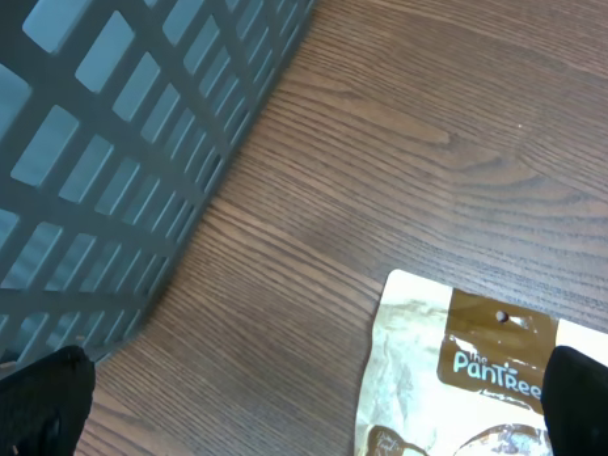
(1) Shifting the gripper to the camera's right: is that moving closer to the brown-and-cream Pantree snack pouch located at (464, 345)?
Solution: yes
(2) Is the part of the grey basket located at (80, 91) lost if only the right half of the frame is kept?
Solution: yes
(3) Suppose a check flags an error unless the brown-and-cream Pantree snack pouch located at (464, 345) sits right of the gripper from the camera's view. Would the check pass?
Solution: yes
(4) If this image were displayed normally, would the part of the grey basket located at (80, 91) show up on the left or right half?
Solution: left
